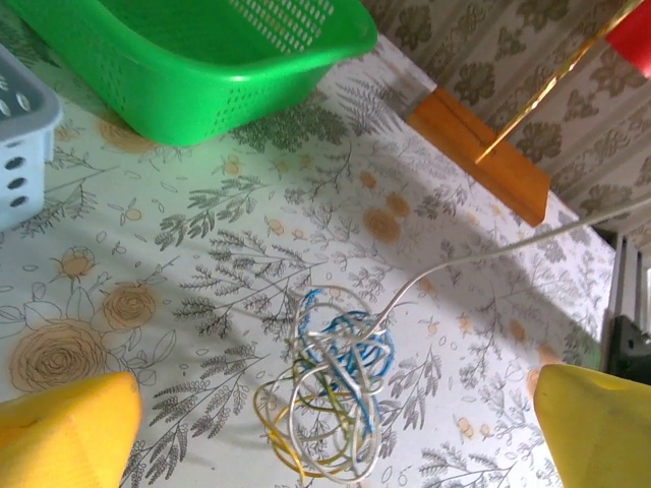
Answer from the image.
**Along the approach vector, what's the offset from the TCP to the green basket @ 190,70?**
16.0 centimetres or so.

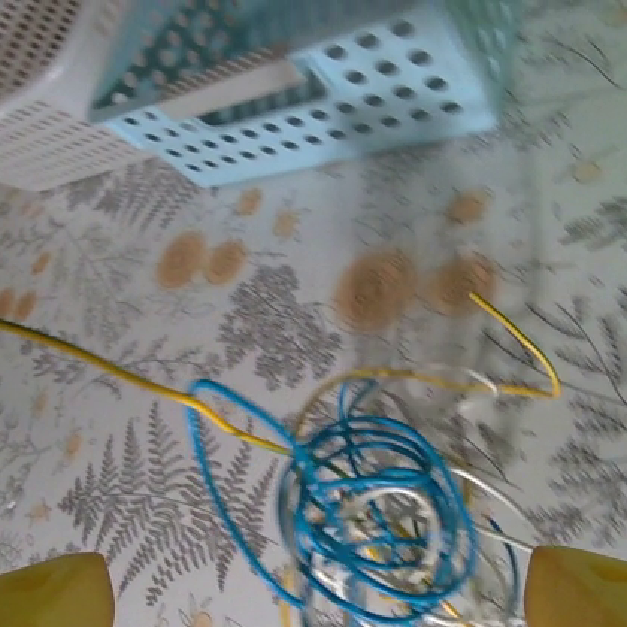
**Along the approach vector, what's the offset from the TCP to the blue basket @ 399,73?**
19.0 centimetres or so.

